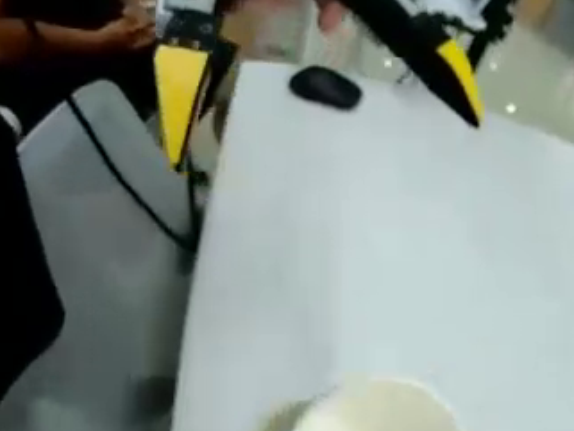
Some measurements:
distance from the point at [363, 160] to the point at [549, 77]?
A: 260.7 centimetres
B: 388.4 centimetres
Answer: B
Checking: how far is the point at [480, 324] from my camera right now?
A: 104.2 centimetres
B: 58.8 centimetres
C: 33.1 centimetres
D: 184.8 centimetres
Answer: C
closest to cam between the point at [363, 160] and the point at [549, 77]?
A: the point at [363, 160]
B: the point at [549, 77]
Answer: A
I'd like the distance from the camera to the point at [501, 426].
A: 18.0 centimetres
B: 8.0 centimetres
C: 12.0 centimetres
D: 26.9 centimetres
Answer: D
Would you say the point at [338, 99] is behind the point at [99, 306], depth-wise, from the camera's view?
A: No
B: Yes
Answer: B
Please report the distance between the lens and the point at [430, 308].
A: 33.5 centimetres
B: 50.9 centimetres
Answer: A
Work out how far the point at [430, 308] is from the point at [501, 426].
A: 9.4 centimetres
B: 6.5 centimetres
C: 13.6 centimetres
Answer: C
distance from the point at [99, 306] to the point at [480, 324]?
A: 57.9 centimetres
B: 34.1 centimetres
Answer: B
